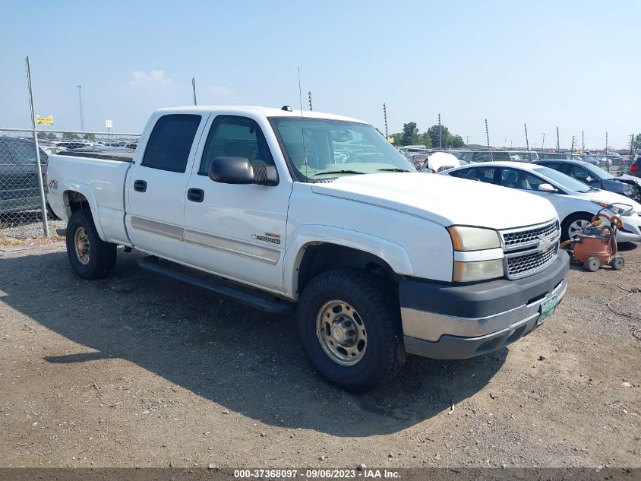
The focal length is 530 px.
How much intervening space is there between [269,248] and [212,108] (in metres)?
1.63

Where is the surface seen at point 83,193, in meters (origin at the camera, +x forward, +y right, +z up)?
(6.15, -2.77, 0.55)

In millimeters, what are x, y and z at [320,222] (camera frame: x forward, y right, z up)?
(3803, 3, 132)

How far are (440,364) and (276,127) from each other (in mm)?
2390

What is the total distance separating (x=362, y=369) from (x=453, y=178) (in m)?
1.94

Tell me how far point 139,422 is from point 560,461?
103 inches

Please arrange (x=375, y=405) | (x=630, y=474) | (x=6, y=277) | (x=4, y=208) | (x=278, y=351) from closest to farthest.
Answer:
(x=630, y=474), (x=375, y=405), (x=278, y=351), (x=6, y=277), (x=4, y=208)

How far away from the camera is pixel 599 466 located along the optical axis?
3.07 metres

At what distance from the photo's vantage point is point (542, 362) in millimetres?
4440

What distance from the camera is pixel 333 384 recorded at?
3904 millimetres

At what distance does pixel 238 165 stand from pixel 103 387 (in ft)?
6.30

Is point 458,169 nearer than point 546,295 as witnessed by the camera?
No

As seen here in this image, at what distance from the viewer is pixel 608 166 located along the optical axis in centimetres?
2205

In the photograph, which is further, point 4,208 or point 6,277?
point 4,208

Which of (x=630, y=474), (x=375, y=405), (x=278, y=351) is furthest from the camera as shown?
(x=278, y=351)

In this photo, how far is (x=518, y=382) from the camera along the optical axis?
410 cm

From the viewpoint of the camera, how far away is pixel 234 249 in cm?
445

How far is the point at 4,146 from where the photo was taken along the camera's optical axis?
379 inches

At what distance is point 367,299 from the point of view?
357 cm

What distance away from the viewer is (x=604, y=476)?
299 centimetres

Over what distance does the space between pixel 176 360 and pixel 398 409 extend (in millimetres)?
1880

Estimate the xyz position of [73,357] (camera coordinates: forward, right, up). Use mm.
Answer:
(4384, -2053, -971)

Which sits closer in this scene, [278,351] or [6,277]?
[278,351]
